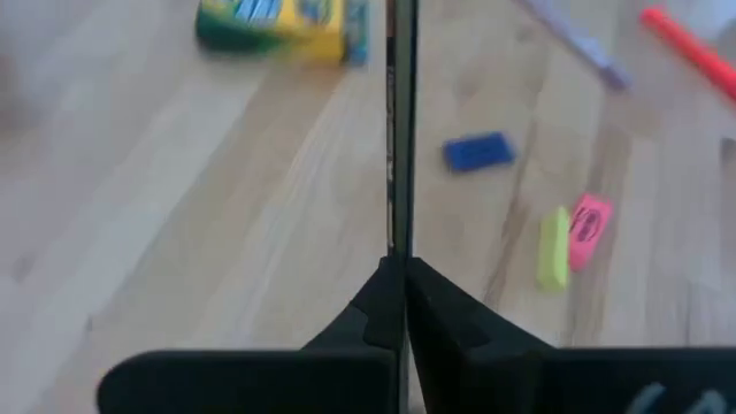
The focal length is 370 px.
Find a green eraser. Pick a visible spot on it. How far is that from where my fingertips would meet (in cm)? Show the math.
Where the fingertips would meet: pixel (405, 275), depth: about 11.0 cm
Green eraser: pixel (553, 270), depth: about 20.6 cm
Forward = object depth - fingertip depth = 20.6 - 11.0 = 9.6 cm
Right of the fingertips: about 9.1 cm
Down from the fingertips: about 1.4 cm
Total distance = sqrt(forward^2 + right^2 + down^2) = sqrt(9.6^2 + 9.1^2 + 1.4^2) = 13.3 cm
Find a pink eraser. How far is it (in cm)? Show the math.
Position in the image: (593, 211)
Opposite edges: (570, 226), (598, 240)
Apparent size = sqrt((598 - 570)^2 + (240 - 226)^2) = 31 px
True size: about 1.9 cm
Distance = focal length * true size / apparent size = 370 * 1.9 / 31 = 22.7 cm
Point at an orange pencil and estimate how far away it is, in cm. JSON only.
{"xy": [681, 39], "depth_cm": 30.7}
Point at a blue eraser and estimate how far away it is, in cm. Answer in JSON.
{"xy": [476, 151], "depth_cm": 24.1}
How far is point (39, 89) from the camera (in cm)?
23.3
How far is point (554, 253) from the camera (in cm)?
21.0
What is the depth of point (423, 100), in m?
0.260
